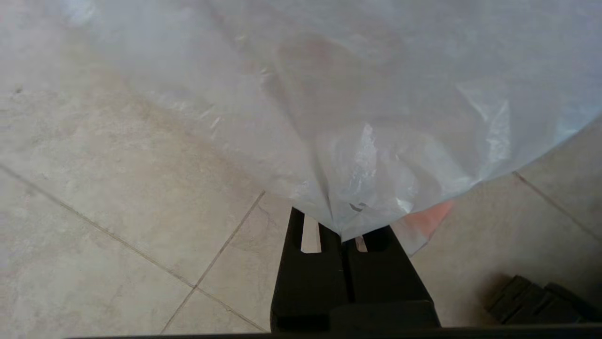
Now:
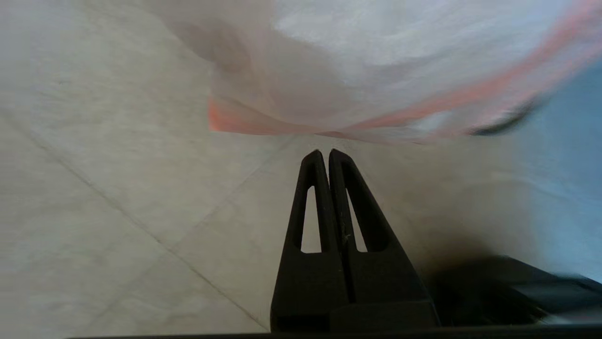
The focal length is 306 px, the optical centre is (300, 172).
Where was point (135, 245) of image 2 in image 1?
[148, 284]
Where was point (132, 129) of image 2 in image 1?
[112, 133]
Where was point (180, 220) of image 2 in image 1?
[197, 245]
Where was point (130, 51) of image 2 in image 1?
[85, 28]
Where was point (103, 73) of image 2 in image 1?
[61, 66]
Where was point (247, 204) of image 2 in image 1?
[282, 208]
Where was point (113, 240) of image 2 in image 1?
[120, 282]
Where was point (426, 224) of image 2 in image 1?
[577, 196]
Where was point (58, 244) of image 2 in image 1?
[59, 294]
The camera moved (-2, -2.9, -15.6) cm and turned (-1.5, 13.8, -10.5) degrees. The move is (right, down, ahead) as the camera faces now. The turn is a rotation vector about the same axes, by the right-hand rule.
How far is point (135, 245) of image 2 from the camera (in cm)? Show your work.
Same point in image 1: (148, 284)
Lens distortion: small
With the camera's turn undone = (148, 284) rotated by (1.5, -13.8, 10.5) degrees = (22, 252)
Shift in x = 22 - 135 = -113 px
Pixels from centre = 22 - 300 = -278 px
Depth = (focal length · move right - pixels from centre · move ahead) / shift = (306 · (-2) - (-278) · (-15.6)) / (-113) = (-612 - 4336.8) / (-113) = -4948.8 / (-113) = 43.8 cm
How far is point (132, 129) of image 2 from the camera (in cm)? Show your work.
Same point in image 1: (112, 133)
Lens distortion: small
With the camera's turn undone = (112, 133) rotated by (1.5, -13.8, 10.5) degrees = (3, 67)
Shift in x = 3 - 132 = -129 px
Pixels from centre = 3 - 300 = -297 px
Depth = (focal length · move right - pixels from centre · move ahead) / shift = (306 · (-2) - (-297) · (-15.6)) / (-129) = (-612 - 4633.2) / (-129) = -5245.2 / (-129) = 40.7 cm
